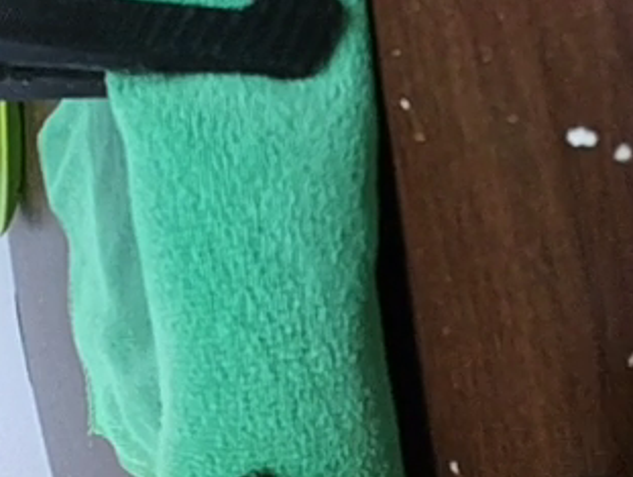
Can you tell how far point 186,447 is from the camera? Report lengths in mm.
Approx. 109 mm.
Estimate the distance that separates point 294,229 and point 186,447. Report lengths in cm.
Approx. 4.0 cm.
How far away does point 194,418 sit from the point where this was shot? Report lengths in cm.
Approx. 10.9 cm.
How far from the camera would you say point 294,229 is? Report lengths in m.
Approx. 0.111 m.
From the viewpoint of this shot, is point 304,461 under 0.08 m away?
No.
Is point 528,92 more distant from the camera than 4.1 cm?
Yes.
